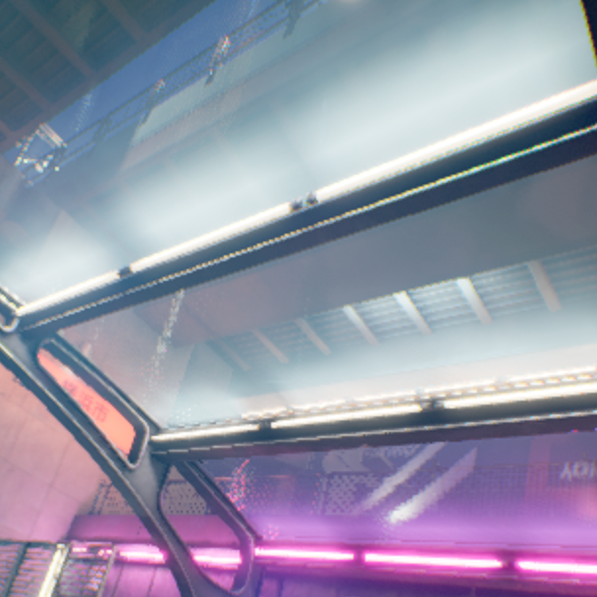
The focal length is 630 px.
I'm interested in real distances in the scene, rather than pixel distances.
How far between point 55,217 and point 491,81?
12.0 meters

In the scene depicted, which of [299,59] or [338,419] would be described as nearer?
[338,419]

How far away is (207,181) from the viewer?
17.8 meters

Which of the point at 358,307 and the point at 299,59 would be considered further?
the point at 358,307

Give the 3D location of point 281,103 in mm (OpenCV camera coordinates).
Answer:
(-522, -4180, 15256)

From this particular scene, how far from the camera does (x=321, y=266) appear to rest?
16.8 m

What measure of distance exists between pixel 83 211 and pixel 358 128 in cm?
882

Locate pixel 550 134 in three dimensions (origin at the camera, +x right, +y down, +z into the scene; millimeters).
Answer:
(1667, -1045, 4916)

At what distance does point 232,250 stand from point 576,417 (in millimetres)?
3684

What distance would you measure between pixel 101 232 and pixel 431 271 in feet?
33.9

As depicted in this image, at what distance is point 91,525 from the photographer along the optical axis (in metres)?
15.6

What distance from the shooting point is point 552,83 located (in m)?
13.8

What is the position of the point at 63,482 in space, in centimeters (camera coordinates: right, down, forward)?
(-659, 512, 1628)

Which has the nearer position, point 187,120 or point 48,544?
point 48,544

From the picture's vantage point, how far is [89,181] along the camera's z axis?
19006 mm

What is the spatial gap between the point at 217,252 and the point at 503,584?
22.3 ft

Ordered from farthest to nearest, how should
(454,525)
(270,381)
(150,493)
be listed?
1. (270,381)
2. (454,525)
3. (150,493)

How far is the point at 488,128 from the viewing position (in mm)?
4873

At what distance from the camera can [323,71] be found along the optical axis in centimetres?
1450

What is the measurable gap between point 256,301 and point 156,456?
9256mm

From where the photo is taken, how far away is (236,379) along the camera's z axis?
2379cm

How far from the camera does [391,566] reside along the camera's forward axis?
9575 millimetres

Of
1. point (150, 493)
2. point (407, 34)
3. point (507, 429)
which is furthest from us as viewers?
point (407, 34)
